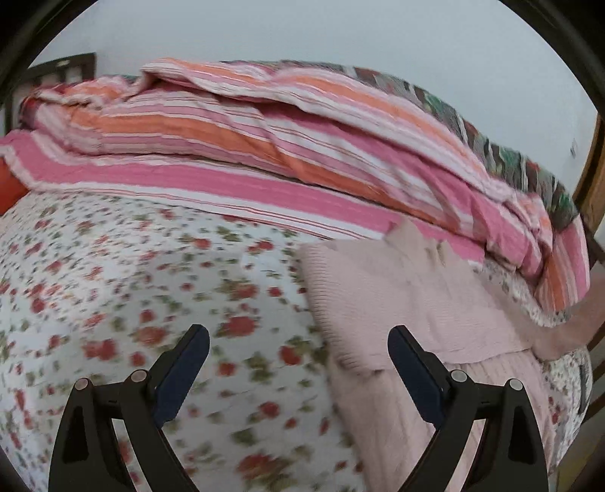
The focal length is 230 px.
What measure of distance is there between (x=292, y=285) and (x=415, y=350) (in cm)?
15.9

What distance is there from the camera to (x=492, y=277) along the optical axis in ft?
1.24

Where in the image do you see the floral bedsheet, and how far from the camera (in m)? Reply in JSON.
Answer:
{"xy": [151, 284], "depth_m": 0.180}

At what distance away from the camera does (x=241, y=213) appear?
0.29m

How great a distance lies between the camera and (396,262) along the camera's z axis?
0.29 metres

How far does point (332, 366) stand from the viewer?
17.1 cm

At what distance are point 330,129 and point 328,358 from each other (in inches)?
11.98

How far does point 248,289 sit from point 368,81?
434mm

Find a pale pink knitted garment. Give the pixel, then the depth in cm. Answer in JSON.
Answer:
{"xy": [408, 302], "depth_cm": 24.8}

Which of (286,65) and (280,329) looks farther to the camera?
(286,65)

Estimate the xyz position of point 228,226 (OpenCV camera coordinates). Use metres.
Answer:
(-0.086, -0.044, 0.271)

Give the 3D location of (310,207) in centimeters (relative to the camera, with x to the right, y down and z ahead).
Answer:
(1.7, -8.1, 33.4)

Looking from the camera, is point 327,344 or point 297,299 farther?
point 297,299

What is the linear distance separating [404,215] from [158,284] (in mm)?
392

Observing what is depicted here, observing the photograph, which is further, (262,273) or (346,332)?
(262,273)

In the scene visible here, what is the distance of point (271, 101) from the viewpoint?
10.91 inches

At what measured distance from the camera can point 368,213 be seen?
36.0 centimetres

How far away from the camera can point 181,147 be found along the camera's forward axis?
314 millimetres

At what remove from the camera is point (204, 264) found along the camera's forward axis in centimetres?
21.7
